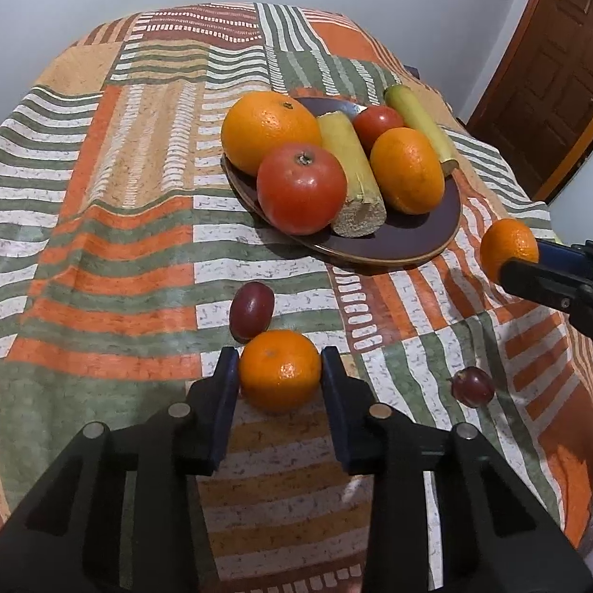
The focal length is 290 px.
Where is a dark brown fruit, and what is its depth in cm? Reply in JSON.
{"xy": [252, 306], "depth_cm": 12.9}
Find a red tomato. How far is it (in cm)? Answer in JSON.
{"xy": [300, 179], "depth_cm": 13.1}
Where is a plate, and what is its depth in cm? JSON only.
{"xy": [408, 239], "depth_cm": 18.5}
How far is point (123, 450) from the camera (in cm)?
6.0
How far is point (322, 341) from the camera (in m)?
0.141
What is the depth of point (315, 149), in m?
0.139
